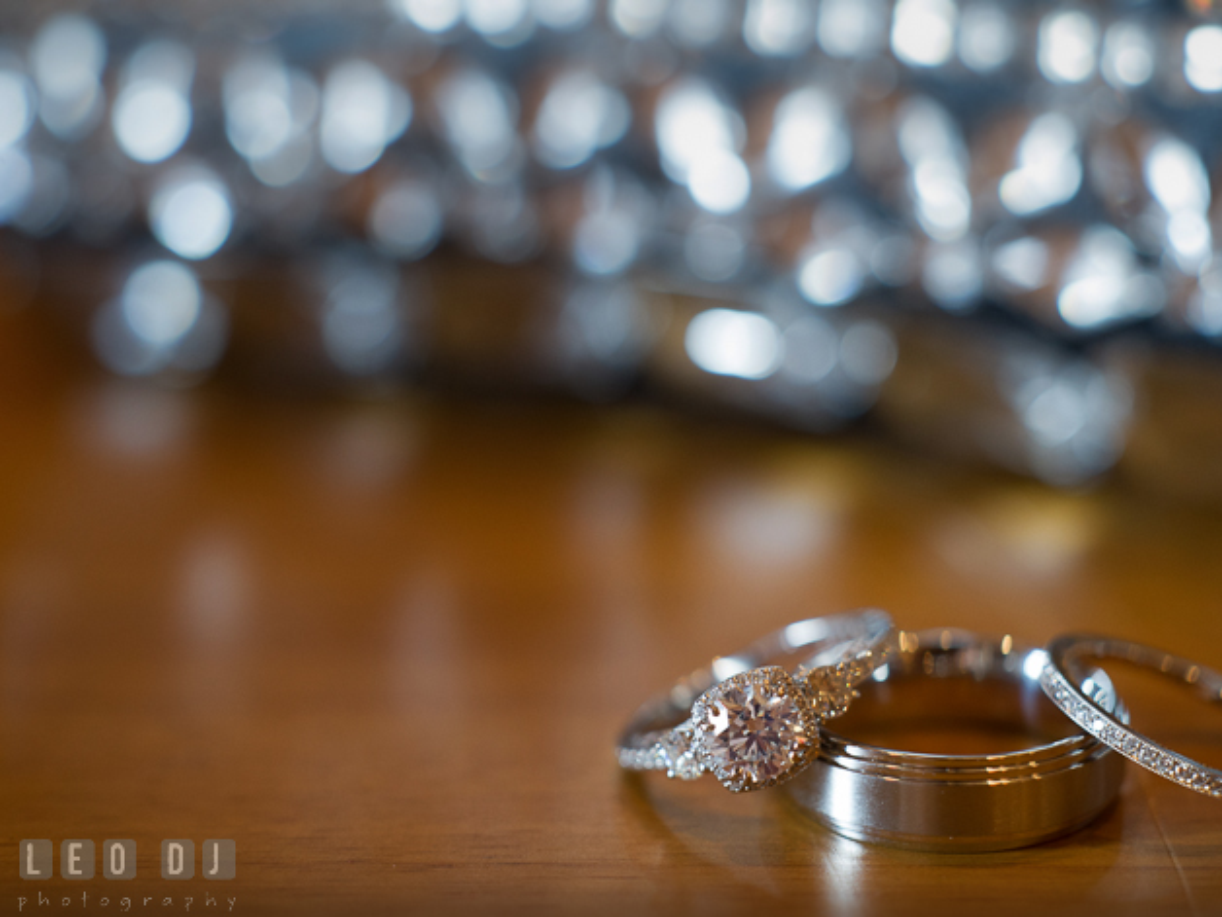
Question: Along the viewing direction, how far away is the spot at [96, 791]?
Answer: Looks like 13.3 centimeters.

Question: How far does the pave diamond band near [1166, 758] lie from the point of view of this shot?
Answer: 12.2 centimeters or so.

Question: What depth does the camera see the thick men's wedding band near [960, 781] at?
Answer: The depth is 12.2 centimeters.

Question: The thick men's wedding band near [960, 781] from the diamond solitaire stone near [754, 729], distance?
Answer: My estimate is 1.4 centimeters.

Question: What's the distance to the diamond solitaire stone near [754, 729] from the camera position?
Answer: Its depth is about 12.5 centimeters.

